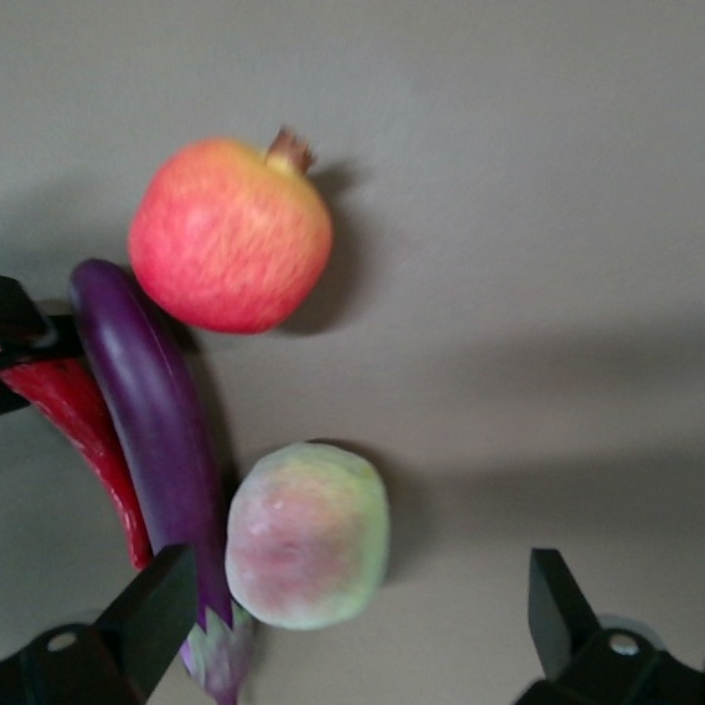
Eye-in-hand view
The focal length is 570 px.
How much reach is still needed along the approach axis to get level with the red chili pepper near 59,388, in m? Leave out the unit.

0.104

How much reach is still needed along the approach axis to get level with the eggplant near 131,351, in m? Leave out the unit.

0.099

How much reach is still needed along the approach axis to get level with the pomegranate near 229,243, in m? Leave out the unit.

0.055

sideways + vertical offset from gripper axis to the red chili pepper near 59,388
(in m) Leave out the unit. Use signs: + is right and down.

-0.148, -0.032

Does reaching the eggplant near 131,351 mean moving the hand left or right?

left

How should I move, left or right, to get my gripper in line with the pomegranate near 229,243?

left

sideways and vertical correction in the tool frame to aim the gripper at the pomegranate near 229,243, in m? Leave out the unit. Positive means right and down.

-0.052, -0.095

